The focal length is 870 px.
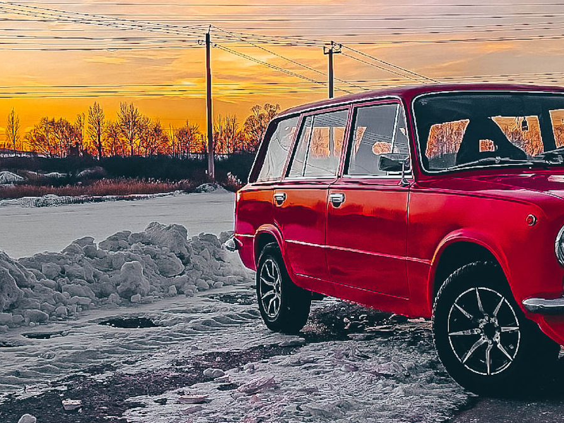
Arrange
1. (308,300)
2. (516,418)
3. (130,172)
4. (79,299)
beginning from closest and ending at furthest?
1. (516,418)
2. (308,300)
3. (79,299)
4. (130,172)

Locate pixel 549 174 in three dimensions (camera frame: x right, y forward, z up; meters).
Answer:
(1.70, 5.42, 0.24)

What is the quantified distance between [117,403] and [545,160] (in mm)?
3137

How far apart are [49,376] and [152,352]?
87 cm

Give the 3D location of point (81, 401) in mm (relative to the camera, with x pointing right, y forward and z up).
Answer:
(-1181, 5290, -1130)

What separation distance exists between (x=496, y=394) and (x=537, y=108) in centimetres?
226

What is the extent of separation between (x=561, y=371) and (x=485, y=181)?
1.33 meters

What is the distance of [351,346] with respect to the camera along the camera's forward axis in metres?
6.37

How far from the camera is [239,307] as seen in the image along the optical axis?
335 inches

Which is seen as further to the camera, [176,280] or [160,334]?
[176,280]

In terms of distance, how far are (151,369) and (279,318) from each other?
1.41 meters

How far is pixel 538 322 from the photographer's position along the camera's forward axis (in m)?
4.55

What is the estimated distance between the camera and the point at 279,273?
724 cm

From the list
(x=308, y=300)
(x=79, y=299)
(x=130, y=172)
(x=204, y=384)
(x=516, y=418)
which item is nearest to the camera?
(x=516, y=418)

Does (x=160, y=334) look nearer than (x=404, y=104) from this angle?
No

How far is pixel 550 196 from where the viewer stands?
4476 mm

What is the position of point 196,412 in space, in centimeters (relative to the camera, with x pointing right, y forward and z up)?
(-46, 484, -110)

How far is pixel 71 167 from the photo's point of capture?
255ft

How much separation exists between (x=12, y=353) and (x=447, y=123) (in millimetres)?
3675

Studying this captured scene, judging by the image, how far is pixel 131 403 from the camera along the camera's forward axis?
5.18 metres

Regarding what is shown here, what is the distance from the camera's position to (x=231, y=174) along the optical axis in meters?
56.9

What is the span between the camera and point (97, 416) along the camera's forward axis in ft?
16.1
